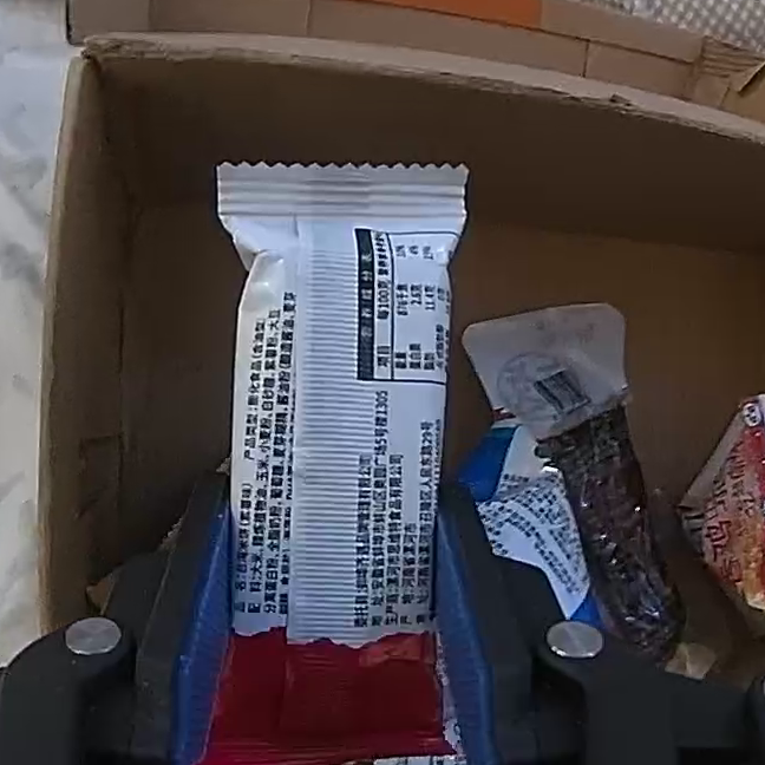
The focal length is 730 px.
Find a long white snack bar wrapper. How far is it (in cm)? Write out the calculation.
Position in the image: (340, 351)
Edges: (232, 403), (444, 406)
Size in pixels = √((444 − 232)² + (406 − 403)²) = 212 px
Physical size ≈ 3.3 cm
Depth = focal length × physical size / size in pixels = 730 × 3.3 / 212 = 11.4 cm
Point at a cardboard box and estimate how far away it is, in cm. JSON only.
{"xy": [347, 10], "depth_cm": 30.8}
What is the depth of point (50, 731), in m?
0.061
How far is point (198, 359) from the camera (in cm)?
23.4
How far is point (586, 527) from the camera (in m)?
0.216
